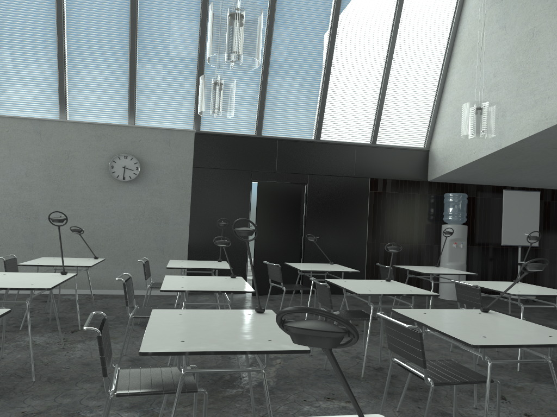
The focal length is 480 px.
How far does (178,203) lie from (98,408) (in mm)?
4557

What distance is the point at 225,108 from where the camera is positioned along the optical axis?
4.77m

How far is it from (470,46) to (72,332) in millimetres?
6760

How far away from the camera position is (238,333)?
89.4 inches

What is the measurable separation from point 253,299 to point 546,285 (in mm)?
5505

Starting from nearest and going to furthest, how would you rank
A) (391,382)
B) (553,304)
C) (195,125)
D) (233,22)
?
1. (233,22)
2. (391,382)
3. (553,304)
4. (195,125)

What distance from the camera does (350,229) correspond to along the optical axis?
808 centimetres

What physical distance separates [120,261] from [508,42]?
6271 millimetres

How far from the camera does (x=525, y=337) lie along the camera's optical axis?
2427mm

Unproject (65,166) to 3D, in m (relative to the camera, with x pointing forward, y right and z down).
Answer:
(7.02, -3.11, -0.61)

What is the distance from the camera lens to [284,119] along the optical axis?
25.7ft

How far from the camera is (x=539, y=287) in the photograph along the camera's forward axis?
4.64m

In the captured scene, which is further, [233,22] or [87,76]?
[87,76]

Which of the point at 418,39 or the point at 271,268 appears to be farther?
the point at 418,39

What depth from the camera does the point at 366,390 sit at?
11.5 feet

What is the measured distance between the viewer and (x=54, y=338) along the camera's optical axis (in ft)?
14.9

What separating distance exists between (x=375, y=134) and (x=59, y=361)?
6.00m

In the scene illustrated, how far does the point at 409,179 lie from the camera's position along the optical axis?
8.29m

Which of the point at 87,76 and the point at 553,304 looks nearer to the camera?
the point at 553,304

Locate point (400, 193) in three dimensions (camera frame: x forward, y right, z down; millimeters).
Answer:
(8258, 2091, -265)

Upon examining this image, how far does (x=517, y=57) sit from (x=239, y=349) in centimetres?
601

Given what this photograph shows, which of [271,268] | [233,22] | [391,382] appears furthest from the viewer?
[271,268]

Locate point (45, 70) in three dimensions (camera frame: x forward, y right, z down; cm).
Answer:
(702, -339, -201)
